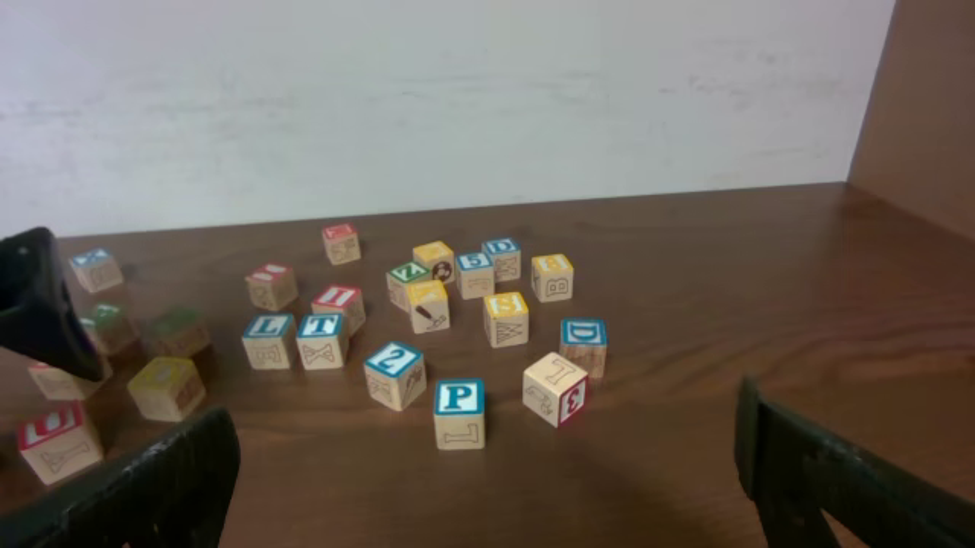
[request] Would pushing the pale wooden cube at (556, 379) away from the red-faced cube at (340, 299) send it rightward in this image?
[reply] yes
[request] Scanning the photo from the right edge inward, does the red-faced cube at (340, 299) show up earlier than the pale wooden cube at (556, 379)?
[reply] no
